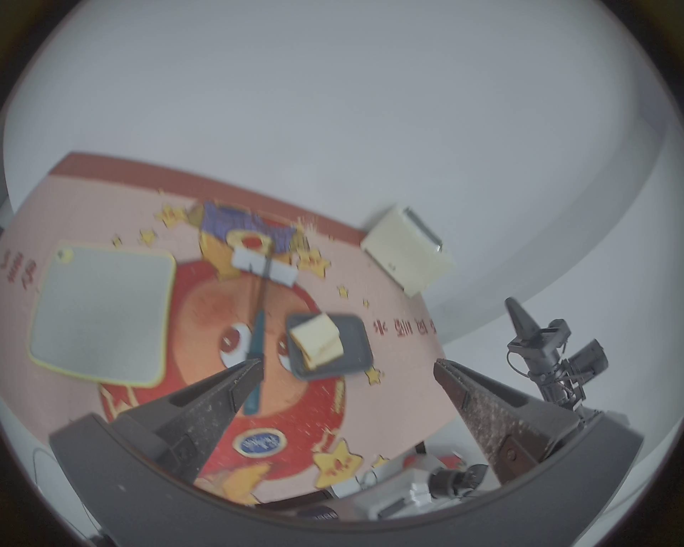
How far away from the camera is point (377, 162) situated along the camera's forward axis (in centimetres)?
44.9

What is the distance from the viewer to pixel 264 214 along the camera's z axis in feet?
1.502

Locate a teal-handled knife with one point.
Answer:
(254, 342)

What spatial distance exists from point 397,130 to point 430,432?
0.714 metres

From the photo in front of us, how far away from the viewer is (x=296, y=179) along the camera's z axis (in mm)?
427

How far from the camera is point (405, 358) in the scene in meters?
0.441

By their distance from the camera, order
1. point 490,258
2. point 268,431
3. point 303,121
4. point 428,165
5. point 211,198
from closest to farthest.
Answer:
1. point 268,431
2. point 303,121
3. point 211,198
4. point 428,165
5. point 490,258

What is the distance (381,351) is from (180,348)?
40.0 centimetres

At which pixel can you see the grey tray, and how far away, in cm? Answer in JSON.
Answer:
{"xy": [357, 351], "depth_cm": 37.9}

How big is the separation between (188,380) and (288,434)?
0.529 feet

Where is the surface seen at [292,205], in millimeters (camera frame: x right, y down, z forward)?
(-128, -176, 465)

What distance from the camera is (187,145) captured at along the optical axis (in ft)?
0.966

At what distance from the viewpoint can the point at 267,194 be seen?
0.431 metres

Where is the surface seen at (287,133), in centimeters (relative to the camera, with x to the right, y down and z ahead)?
(-12.2, -31.6, 35.3)

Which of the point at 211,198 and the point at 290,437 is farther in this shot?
the point at 211,198

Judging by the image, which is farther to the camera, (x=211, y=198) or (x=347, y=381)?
(x=211, y=198)

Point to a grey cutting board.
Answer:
(99,313)

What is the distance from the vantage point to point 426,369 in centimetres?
44.1

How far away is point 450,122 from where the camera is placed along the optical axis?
40.7 cm

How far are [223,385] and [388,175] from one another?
21.95 inches
